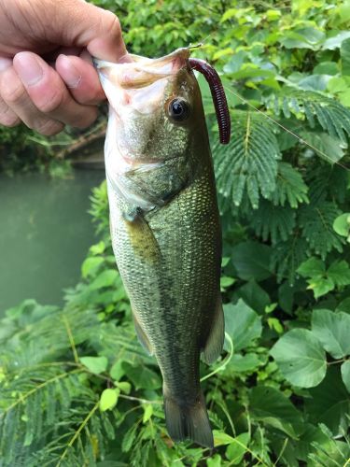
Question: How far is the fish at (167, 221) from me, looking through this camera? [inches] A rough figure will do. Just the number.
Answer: 16

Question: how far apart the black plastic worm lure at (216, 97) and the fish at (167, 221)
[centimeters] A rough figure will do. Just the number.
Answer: 9

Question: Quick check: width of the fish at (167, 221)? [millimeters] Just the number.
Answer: 77

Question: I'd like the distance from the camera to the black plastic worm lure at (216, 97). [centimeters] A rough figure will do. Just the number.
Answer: 38

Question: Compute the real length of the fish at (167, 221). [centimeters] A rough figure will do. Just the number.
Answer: 28

